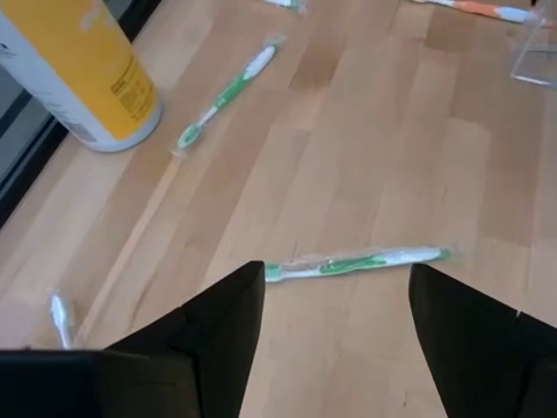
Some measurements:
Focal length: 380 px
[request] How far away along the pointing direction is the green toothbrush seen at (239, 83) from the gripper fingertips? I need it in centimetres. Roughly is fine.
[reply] 38
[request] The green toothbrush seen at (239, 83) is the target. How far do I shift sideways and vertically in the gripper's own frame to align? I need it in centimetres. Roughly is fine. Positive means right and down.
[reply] [-9, -5]
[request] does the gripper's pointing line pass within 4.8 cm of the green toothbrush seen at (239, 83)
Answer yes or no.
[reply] No.
